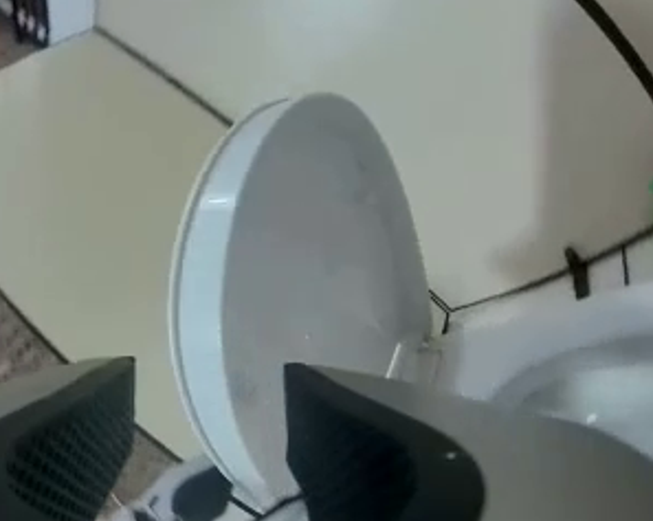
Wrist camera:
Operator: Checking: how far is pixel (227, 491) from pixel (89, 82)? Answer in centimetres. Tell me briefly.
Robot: About 112.5 centimetres.
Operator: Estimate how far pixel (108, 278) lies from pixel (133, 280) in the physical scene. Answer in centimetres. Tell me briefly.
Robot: About 5.8 centimetres.
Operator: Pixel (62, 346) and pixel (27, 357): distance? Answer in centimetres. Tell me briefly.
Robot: It's about 152.9 centimetres.
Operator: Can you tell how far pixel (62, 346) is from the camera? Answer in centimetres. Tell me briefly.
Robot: It's 56.3 centimetres away.
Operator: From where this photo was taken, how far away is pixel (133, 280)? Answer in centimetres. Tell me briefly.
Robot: Maybe 69.7 centimetres.
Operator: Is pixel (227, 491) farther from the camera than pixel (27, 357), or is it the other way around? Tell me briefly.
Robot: Pixel (27, 357), by depth.
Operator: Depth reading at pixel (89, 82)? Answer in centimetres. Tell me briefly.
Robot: Approximately 76.5 centimetres.
